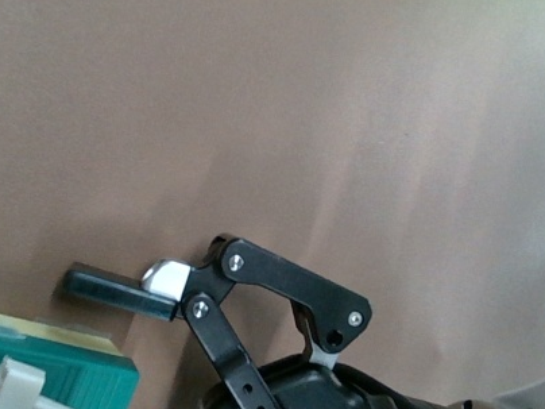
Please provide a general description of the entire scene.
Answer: A black mechanical gripper with linked arms and silver screws extends into view from the bottom of the photo, above a plain brownish-grey surface. In the lower left corner there is a partly visible teal object with a pale yellow top edge and a white part in front of it. Soft shadows and faint streaks of light fall across the surface.
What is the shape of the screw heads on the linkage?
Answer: The screw heads are round.
Of the surface at [522, 68] and the point @ [12, 398], which lies nearer to the camera? Answer in a sentence.
Answer: Of the surface at [522, 68] and the point @ [12, 398], the shallower in depth is the point @ [12, 398].
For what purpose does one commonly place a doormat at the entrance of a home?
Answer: A doormat is commonly placed there so that people may wipe dirt and moisture from their shoes before entering.
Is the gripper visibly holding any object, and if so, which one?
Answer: No object is visibly held by the gripper.
